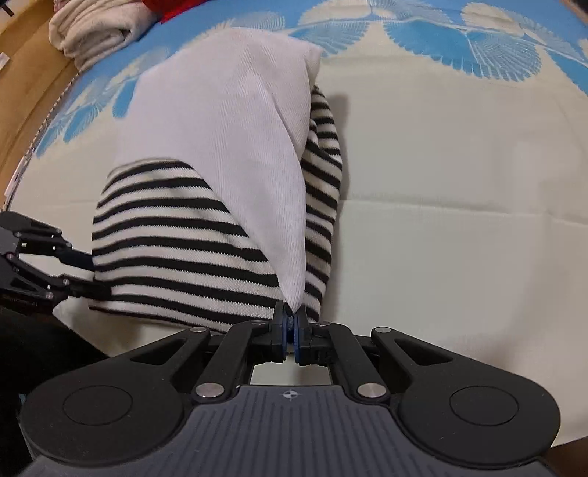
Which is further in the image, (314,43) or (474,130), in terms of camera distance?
(314,43)

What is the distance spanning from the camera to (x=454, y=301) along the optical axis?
17.6cm

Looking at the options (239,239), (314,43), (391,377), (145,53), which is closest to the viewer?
(391,377)

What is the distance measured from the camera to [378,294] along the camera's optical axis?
19.5cm

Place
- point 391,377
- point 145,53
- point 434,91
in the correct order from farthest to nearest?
1. point 145,53
2. point 434,91
3. point 391,377

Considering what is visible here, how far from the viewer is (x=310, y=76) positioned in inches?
7.30

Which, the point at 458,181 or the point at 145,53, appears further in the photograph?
the point at 145,53

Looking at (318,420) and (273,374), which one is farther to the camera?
(273,374)

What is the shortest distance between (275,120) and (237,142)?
0.031m

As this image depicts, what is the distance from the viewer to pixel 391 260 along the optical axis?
0.200 m

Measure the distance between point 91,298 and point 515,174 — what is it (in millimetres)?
420

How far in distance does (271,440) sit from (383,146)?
0.248 meters

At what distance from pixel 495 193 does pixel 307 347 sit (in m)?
0.211

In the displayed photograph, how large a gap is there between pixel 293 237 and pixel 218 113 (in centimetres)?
12.1

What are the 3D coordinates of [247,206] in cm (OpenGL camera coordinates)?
(-2.8, 2.5, -16.5)

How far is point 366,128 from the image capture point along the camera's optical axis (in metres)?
0.247

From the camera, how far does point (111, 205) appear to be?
0.718 ft

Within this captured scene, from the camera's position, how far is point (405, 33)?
28.8cm

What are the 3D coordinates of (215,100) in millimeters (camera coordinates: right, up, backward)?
(-61, 117, -190)

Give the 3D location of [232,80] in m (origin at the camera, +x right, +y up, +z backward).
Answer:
(-0.048, 0.132, -0.186)

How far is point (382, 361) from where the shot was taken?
78 millimetres

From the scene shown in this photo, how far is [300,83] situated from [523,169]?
218mm

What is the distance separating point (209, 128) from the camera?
0.625 feet
